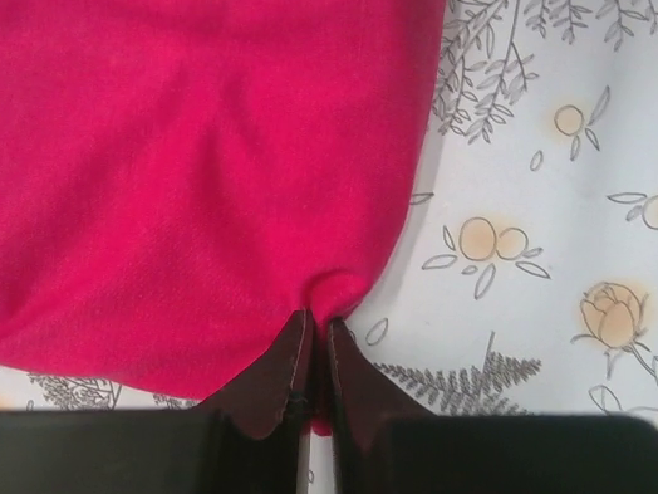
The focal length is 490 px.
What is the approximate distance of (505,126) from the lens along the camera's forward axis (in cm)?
14.7

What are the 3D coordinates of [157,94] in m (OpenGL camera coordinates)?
(-0.052, 0.046, -0.149)

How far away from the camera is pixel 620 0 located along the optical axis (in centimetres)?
14.3

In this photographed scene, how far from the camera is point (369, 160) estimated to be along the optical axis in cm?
14.3

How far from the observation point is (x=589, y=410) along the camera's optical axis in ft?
0.469

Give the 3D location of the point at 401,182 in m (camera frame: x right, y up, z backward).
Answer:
(0.021, 0.019, -0.144)

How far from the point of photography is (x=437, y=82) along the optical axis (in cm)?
15.0

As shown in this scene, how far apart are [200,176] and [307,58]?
4.6 cm

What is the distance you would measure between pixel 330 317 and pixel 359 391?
0.059 m

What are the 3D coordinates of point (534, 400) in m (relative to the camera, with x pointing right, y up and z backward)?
(0.061, -0.046, -0.145)

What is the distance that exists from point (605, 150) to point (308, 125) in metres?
0.086

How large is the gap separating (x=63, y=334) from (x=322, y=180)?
94 millimetres

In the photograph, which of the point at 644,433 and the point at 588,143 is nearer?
the point at 644,433

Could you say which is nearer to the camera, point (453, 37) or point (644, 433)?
point (644, 433)

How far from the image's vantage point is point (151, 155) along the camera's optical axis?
0.150 meters

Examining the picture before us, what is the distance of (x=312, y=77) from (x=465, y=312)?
8.3cm

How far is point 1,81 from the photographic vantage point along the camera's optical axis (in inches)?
6.12

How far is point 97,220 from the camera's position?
15.2cm

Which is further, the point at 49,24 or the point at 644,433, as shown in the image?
the point at 49,24

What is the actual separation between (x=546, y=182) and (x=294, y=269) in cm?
7.8

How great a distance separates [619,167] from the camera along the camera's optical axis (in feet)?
0.467
